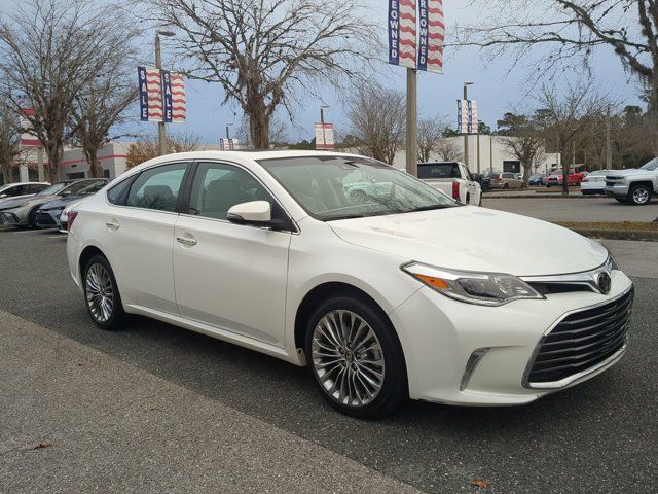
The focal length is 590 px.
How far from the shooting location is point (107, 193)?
5.49 m

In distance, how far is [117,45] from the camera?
2345 centimetres

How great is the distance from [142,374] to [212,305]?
2.46 feet

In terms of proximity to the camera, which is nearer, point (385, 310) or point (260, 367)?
point (385, 310)

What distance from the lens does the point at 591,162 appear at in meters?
61.7

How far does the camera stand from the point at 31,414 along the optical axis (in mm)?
3617

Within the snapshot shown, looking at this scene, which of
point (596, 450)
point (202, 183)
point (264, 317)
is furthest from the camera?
point (202, 183)

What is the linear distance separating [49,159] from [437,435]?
85.5 ft

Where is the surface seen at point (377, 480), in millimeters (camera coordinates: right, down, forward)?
(223, 1065, 2717)

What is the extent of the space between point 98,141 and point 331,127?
38.3ft

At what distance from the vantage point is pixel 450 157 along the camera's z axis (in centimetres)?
5438

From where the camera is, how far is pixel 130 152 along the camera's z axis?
5578 cm

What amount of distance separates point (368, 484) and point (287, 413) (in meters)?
0.92

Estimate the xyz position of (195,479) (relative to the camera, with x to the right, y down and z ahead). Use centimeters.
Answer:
(-63, 109, 280)

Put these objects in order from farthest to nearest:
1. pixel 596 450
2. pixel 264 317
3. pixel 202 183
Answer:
pixel 202 183, pixel 264 317, pixel 596 450

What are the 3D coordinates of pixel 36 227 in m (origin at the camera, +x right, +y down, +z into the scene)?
(-8.95, -0.58, 18.19)

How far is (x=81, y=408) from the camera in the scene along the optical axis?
12.1ft

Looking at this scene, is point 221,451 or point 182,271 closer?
point 221,451

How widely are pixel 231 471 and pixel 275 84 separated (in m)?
15.8

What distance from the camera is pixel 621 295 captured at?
10.7 ft

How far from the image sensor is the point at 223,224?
4.10m

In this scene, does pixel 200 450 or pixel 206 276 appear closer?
pixel 200 450

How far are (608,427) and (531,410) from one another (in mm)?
410
